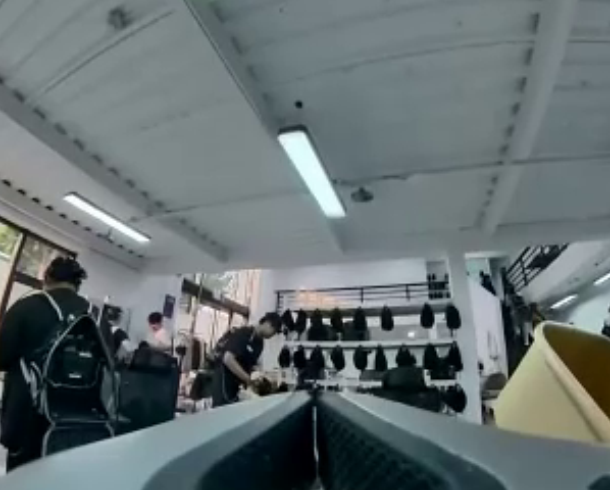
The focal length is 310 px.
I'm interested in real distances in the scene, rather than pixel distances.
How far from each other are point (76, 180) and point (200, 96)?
91.83 inches

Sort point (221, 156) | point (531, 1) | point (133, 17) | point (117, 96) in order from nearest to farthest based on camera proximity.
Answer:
point (531, 1) < point (133, 17) < point (117, 96) < point (221, 156)

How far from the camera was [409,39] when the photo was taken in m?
1.672

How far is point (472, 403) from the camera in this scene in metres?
2.937

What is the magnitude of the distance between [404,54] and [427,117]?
63.7 cm

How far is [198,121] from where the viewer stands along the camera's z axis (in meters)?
2.458

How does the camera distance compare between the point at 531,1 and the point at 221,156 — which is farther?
the point at 221,156

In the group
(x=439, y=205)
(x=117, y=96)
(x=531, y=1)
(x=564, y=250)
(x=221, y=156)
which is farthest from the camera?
(x=564, y=250)

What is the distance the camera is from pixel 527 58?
5.302ft

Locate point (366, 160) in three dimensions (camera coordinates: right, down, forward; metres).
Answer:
(0.580, -0.810, 2.835)

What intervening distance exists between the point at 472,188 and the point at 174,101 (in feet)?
10.035

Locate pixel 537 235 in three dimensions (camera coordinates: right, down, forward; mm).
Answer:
(3207, -123, 3627)

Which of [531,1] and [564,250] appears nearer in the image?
[531,1]

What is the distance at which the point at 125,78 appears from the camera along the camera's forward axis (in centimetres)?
200.8

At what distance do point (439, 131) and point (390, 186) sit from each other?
90.9 cm

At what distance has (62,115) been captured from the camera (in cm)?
229.9

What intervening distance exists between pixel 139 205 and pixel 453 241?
414.4 centimetres

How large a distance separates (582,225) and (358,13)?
4.214m

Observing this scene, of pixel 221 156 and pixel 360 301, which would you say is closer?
pixel 221 156

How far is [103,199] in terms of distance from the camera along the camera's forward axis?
372.7cm

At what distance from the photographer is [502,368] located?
4690mm

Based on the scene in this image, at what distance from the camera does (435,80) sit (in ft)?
6.347

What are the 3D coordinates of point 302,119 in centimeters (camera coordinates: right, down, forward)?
(-2.1, -102.1, 239.3)
